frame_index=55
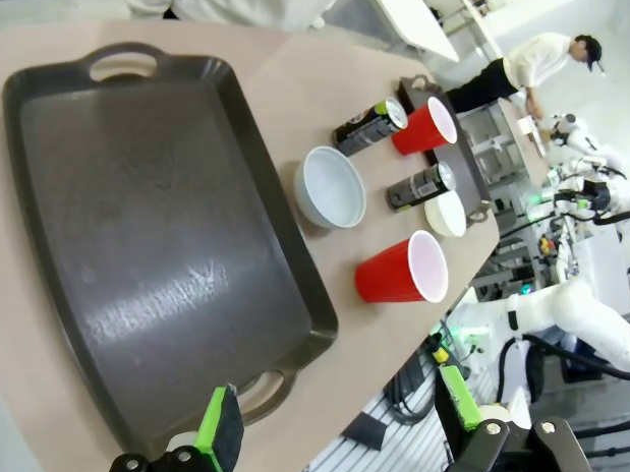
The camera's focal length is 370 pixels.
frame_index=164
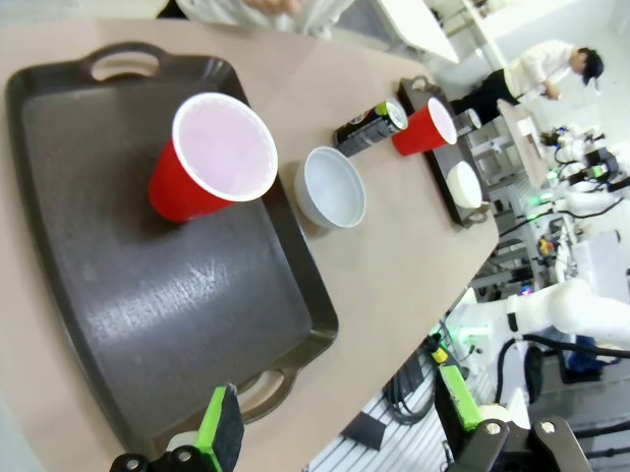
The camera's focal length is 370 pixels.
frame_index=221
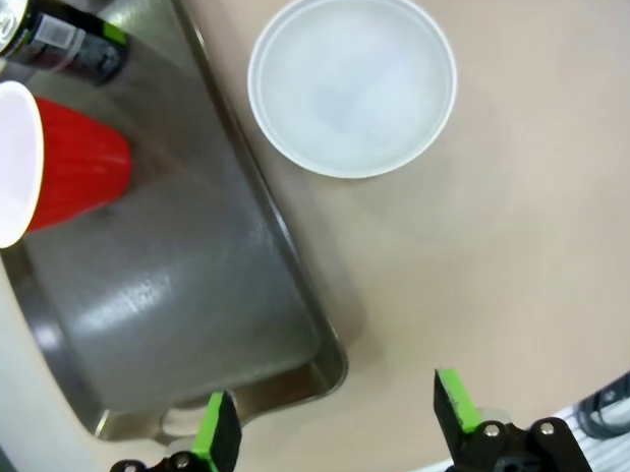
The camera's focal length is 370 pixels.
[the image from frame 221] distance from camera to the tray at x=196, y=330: 9.8 inches
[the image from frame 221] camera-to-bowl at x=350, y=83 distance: 8.5 inches
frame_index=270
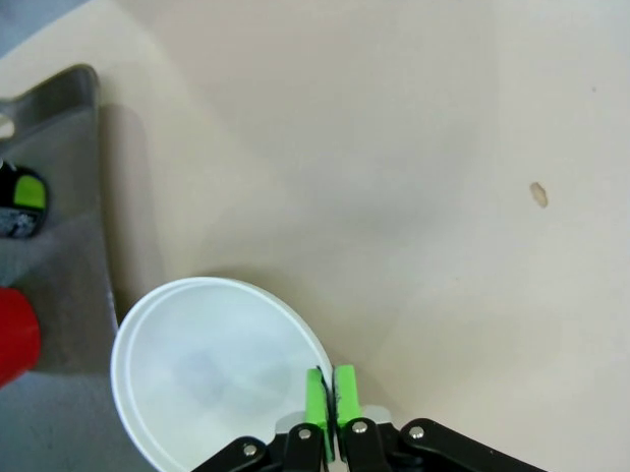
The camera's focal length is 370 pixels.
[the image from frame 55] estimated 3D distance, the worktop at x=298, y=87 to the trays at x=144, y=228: 15.4 inches
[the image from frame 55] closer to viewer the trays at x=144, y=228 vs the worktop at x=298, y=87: the trays
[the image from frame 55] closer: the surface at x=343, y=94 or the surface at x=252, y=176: the surface at x=252, y=176
